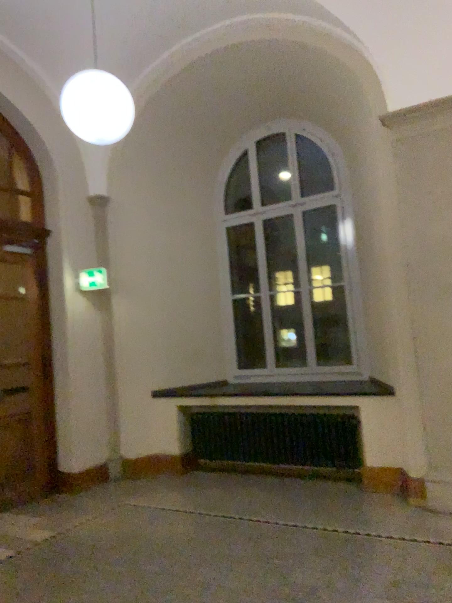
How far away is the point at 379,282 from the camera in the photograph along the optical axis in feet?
15.0

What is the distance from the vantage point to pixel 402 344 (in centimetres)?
422

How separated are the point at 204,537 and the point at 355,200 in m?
3.18

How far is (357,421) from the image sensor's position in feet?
15.8

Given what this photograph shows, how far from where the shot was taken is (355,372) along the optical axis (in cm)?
496

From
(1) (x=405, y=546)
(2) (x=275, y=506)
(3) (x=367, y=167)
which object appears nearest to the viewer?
(1) (x=405, y=546)

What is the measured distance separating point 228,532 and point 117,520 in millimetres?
1008

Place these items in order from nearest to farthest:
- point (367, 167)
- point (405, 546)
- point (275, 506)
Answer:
1. point (405, 546)
2. point (275, 506)
3. point (367, 167)

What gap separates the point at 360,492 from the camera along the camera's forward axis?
175 inches

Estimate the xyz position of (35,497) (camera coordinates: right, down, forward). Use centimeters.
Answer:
(-184, 196, 489)

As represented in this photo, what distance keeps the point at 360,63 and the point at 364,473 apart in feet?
12.1

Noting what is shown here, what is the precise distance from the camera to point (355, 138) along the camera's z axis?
4559 millimetres

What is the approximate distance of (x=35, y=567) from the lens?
3453 mm

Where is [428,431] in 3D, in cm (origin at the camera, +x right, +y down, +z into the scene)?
(156, 104, 387)

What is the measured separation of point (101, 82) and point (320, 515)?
360 cm

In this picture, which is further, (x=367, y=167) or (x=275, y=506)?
(x=367, y=167)

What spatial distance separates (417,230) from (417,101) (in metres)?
1.08

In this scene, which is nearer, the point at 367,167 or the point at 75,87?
the point at 75,87

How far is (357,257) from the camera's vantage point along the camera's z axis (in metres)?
4.92

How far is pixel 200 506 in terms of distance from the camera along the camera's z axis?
4340 mm

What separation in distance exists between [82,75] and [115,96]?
9.9 inches

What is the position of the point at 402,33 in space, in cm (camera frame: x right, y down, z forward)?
(145, -214, 412)

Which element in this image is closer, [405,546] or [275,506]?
[405,546]
